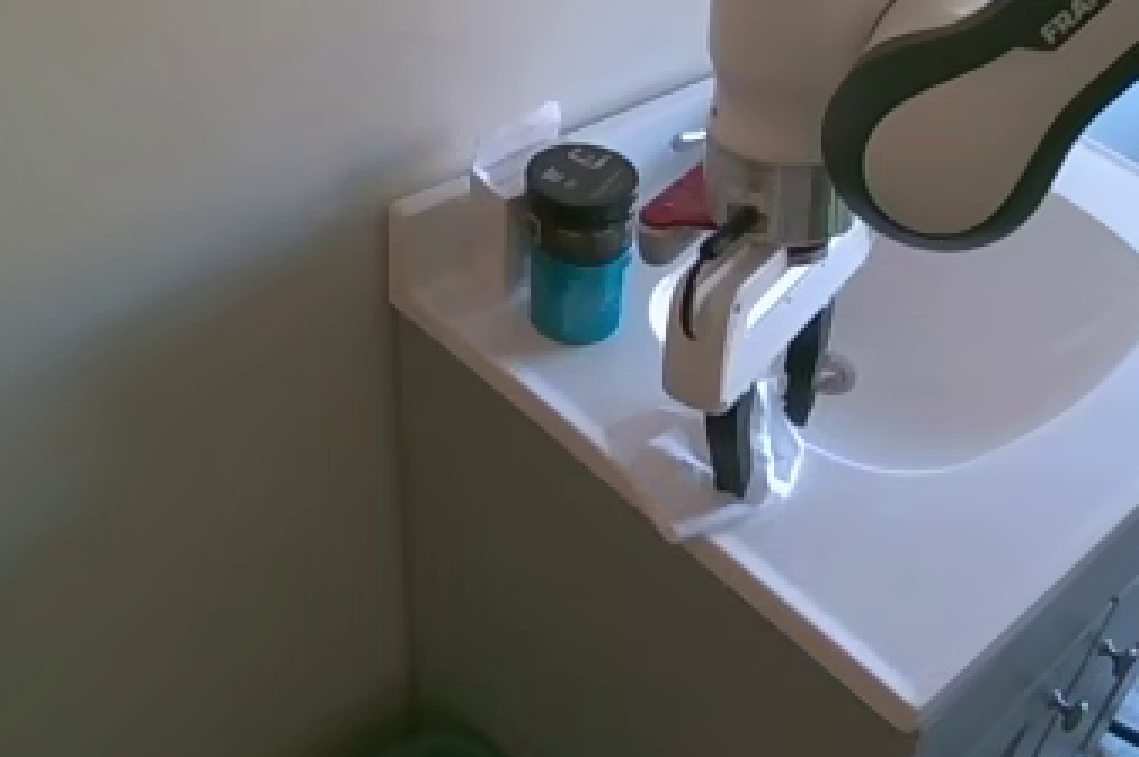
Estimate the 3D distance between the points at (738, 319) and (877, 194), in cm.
13.5
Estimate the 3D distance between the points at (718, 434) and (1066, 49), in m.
0.32
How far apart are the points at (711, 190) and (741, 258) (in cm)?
4.4
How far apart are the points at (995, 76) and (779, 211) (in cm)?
17.1
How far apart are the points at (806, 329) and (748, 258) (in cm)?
14.0
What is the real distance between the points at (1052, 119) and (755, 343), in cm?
22.4
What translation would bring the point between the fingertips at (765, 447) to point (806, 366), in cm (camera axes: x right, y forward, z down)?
2.6, 0.2, -5.1
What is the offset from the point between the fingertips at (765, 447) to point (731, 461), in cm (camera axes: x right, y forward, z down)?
-2.1, -5.5, 0.6
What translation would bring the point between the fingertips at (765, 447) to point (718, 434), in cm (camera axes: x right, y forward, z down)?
-2.9, -6.6, -1.0
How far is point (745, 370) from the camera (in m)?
0.72
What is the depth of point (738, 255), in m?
0.70
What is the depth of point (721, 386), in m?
0.70
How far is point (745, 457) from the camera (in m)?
0.79
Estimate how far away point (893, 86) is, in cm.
55.7
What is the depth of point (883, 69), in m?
0.56
